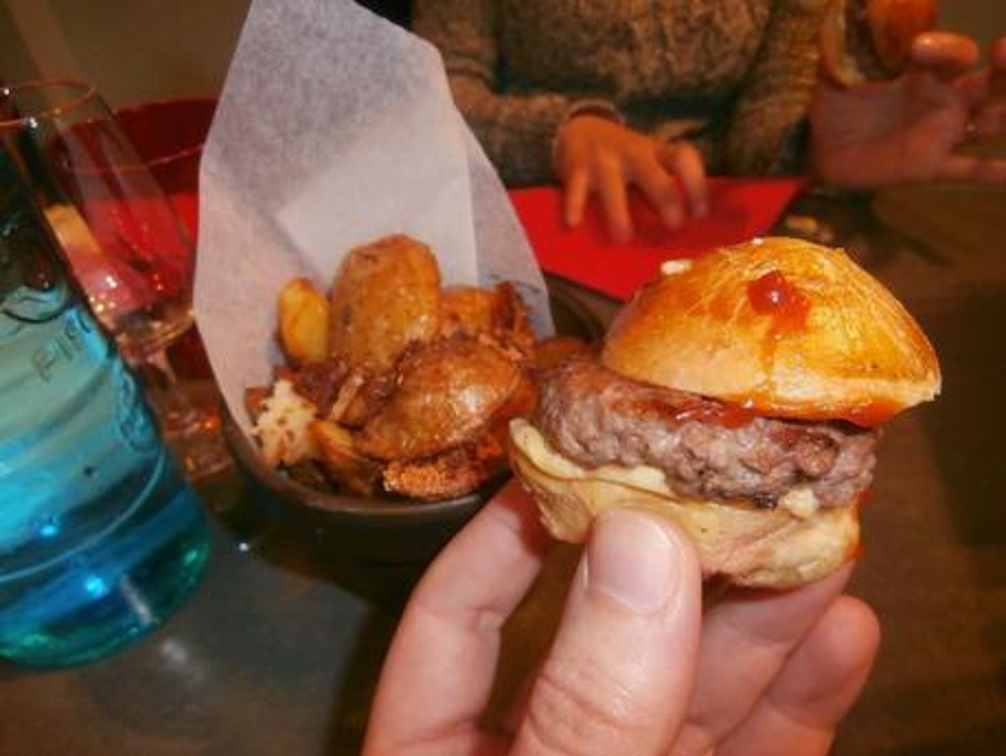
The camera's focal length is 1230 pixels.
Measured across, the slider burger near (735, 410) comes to 67 millimetres.
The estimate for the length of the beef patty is 53 millimetres.
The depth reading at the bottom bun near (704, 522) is 199 millimetres.
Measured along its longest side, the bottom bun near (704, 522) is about 57 millimetres.
